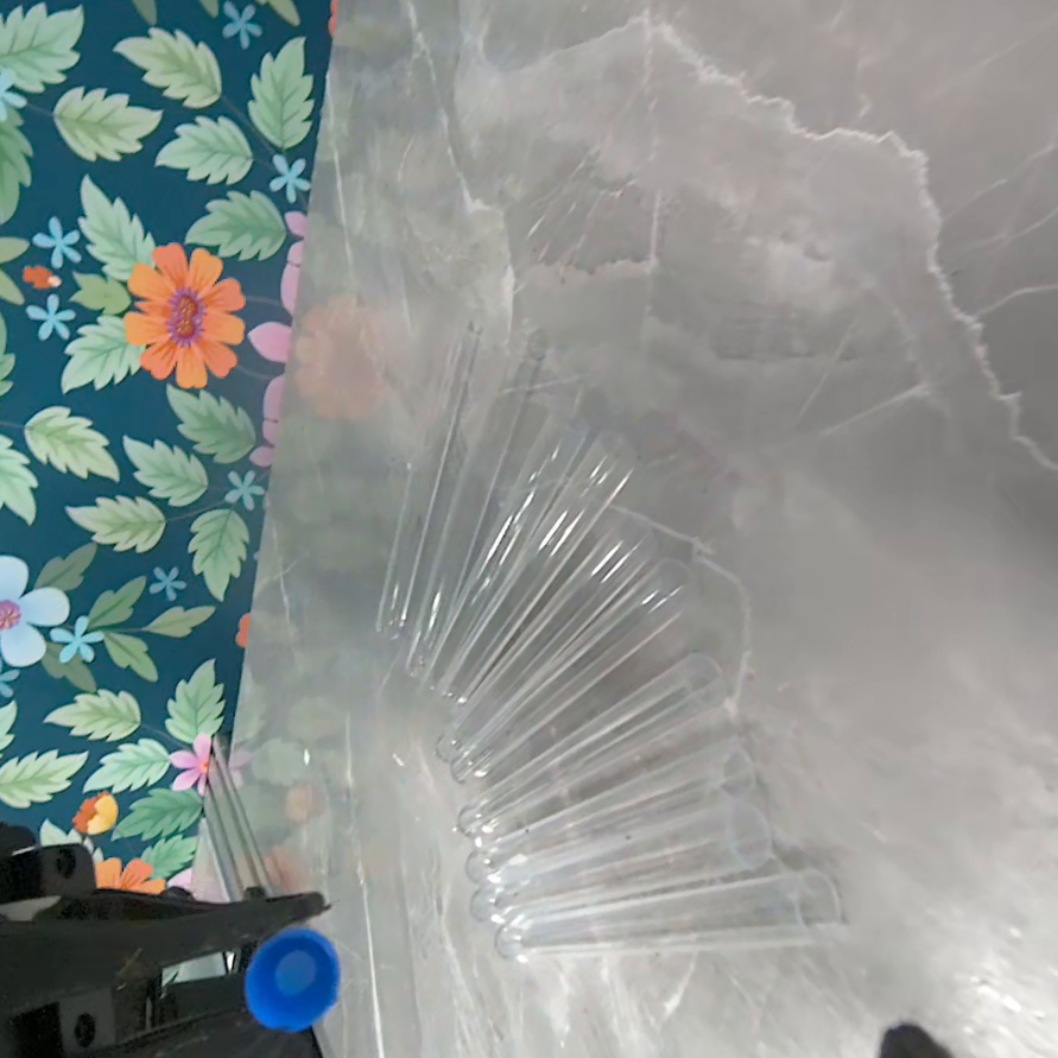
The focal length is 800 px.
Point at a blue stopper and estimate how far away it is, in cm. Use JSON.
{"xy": [297, 964], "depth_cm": 14.0}
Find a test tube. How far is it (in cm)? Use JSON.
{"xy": [780, 910], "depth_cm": 20.0}
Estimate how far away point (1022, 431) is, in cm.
16.1
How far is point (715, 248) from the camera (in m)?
0.238
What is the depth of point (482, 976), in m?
0.316
